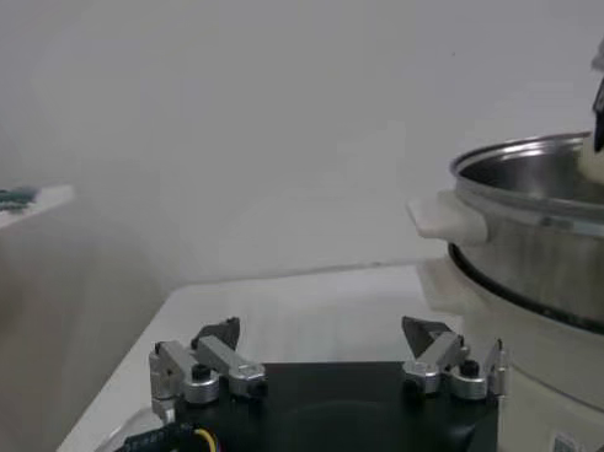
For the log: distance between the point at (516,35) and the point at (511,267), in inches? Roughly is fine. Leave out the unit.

18

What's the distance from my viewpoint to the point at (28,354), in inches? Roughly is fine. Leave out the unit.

31

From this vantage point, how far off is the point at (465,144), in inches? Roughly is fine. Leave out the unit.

25

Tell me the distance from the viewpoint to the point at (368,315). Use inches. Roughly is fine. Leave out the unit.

22

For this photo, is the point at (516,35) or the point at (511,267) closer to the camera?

point at (511,267)

